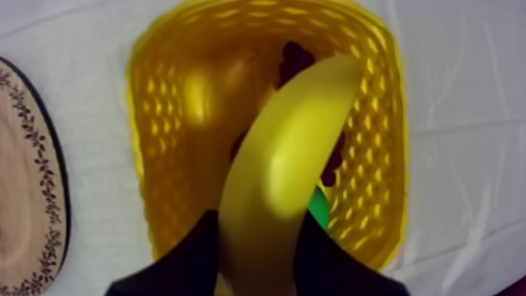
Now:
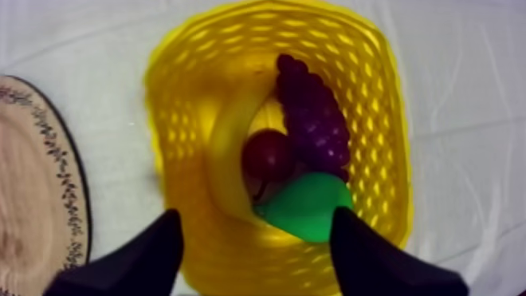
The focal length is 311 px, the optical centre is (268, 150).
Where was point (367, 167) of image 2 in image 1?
[360, 166]
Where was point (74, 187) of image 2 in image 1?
[52, 173]
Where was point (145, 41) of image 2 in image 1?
[131, 19]
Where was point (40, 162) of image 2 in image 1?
[17, 146]
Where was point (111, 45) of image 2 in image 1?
[94, 23]
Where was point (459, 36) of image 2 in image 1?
[463, 33]
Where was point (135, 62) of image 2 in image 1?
[119, 41]
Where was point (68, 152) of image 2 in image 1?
[46, 137]
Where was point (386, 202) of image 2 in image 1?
[378, 205]
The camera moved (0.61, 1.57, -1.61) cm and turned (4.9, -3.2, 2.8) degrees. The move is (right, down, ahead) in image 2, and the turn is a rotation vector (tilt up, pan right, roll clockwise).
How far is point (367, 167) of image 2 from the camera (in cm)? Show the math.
Same point in image 1: (360, 166)
Lens distortion: small
Without the rotation = (360, 166) rotated by (-4.9, 3.2, -2.8) degrees = (381, 188)
Disparity in y = 188 − 167 = 21 px
Pixels from centre = 188 − 150 = 38 px
Depth = (focal length × move down − pixels from centre × move ahead) ÷ disparity = (311 × 1.57 − 38 × (-1.61)) ÷ 21 = (488.27 − (-61.18)) ÷ 21 = 549.45 ÷ 21 = 26.2 cm
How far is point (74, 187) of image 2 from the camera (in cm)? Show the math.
Same point in image 1: (52, 173)
Lens distortion: too large to triangulate
Depth by eye ≈ 26.8 cm
